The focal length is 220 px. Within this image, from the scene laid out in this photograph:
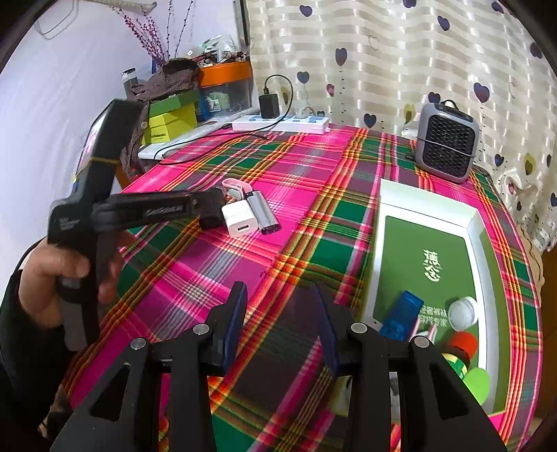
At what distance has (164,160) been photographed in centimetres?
45.0

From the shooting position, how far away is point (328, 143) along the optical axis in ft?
1.374

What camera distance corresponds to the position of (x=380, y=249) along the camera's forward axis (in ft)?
0.660

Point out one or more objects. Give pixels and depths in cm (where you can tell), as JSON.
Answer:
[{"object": "white charger", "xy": [240, 219], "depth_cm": 22.9}, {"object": "grey mini heater", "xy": [446, 143], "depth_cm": 26.2}, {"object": "green tray", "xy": [481, 244]}]

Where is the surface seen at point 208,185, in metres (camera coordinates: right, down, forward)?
(-0.113, -0.066, 0.332)

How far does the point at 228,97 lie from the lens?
0.686 metres

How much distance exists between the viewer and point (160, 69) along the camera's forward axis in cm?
48.6

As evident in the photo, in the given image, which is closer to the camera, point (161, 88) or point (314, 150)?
point (314, 150)

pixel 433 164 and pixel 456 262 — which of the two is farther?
pixel 433 164

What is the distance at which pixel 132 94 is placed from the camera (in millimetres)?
551

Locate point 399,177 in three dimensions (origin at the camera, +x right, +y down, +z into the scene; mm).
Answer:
(199, -82, 308)

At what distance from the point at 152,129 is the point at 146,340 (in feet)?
2.410

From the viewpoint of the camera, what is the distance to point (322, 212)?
0.256 metres

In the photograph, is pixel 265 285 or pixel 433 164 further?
pixel 433 164

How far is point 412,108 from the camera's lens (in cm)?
48.9

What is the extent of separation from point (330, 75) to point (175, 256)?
71.8 cm

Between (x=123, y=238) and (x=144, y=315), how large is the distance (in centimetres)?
7.9

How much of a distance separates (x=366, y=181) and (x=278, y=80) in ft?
1.917
